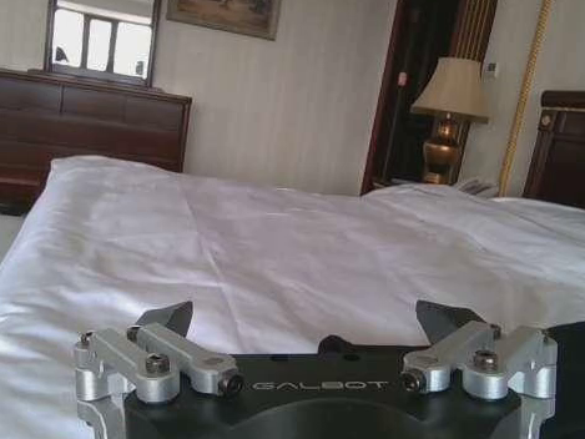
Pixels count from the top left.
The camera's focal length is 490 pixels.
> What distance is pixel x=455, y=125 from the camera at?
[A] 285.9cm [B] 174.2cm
[A]
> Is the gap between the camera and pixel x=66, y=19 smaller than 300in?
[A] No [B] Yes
[B]
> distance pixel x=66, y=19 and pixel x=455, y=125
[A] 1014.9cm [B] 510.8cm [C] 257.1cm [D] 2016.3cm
[C]
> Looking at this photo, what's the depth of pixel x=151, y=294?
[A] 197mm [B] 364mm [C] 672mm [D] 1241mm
[C]
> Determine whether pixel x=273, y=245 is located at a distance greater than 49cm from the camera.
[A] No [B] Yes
[B]
